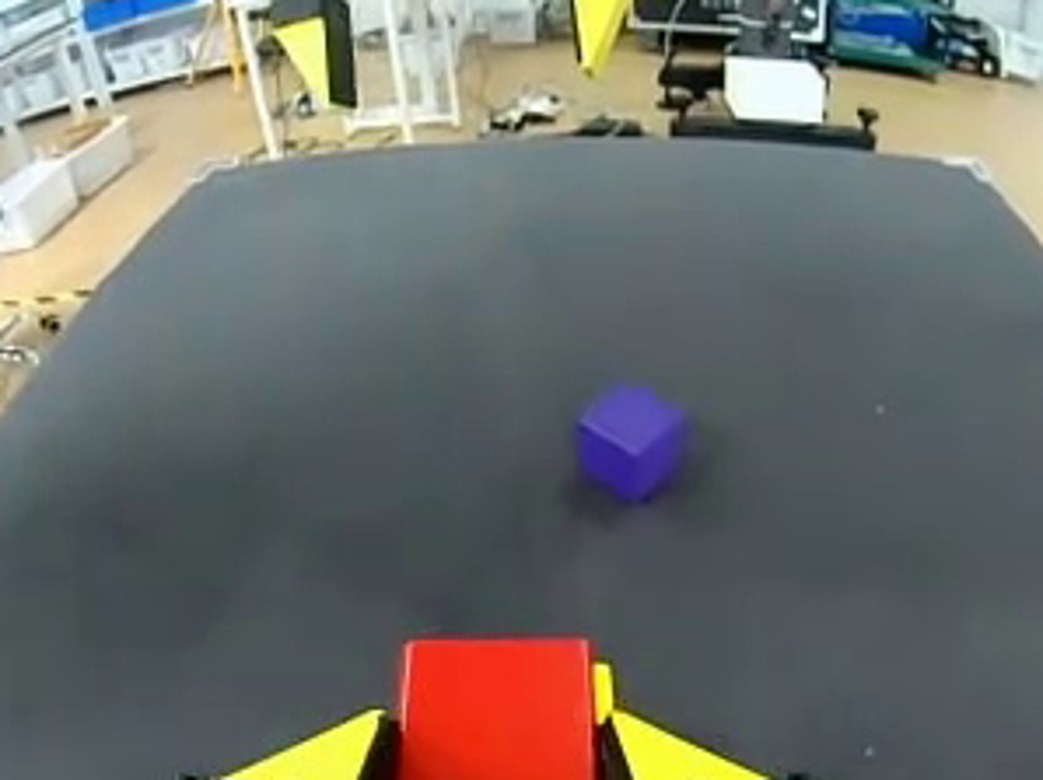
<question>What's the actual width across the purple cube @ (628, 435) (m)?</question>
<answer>0.042 m</answer>
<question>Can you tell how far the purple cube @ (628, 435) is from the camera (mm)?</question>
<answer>282 mm</answer>
